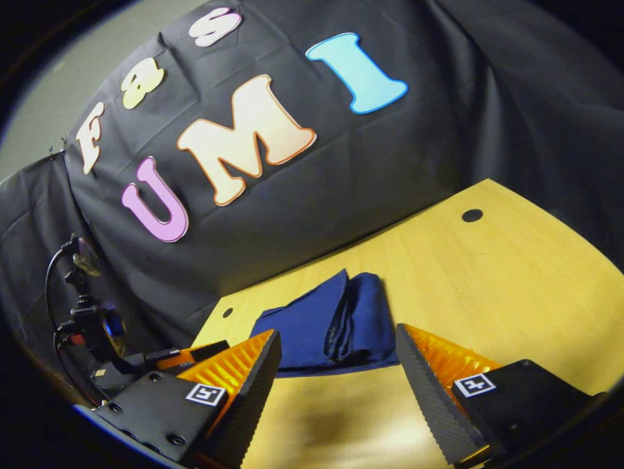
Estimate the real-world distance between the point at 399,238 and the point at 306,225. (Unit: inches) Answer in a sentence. A string stretched from the point at 399,238 to the point at 306,225 would measure 10.8 in.
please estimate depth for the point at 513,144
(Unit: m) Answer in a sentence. From the lens, the point at 513,144 is about 0.519 m away.
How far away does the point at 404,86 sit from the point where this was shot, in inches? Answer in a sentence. Relative to the camera, the point at 404,86 sits at a depth of 19.5 in.
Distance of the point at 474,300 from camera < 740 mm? yes
